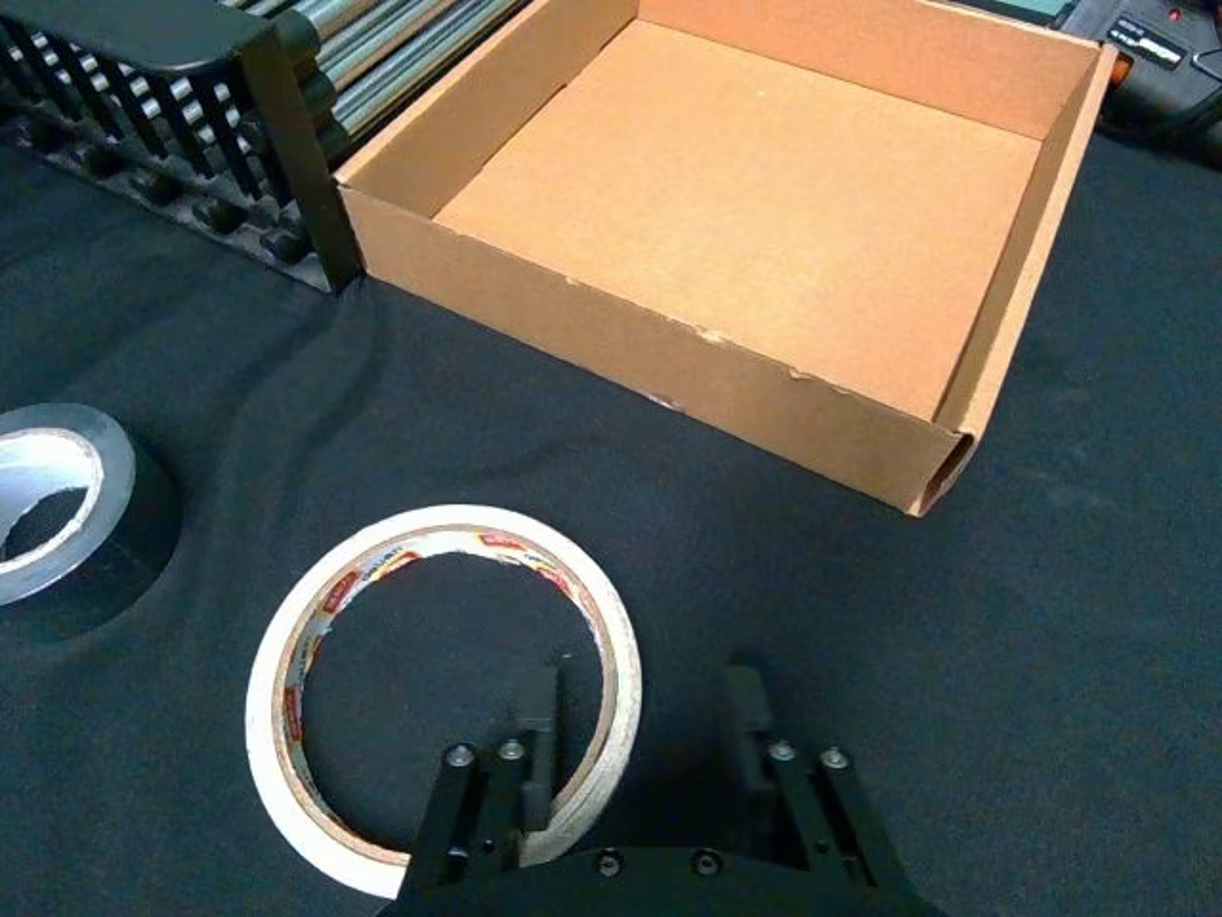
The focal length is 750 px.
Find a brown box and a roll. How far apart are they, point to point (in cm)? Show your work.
Brown box: pixel (774, 214), depth ≈ 27.7 cm
Roll: pixel (90, 516), depth ≈ 18.0 cm
Offset in the image plane ≈ 21.3 cm
Depth offset = 27.7 - 18.0 = 9.7 cm
Total distance = √(offset in the image plane² + depth offset²) = √(21.3² + 9.7²) = 23.4 cm
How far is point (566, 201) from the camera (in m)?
0.280
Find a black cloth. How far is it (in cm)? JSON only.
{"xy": [1007, 654], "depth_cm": 18.9}
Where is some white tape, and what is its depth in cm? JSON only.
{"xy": [489, 533], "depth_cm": 20.1}
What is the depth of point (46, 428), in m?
0.194
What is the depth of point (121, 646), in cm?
19.0
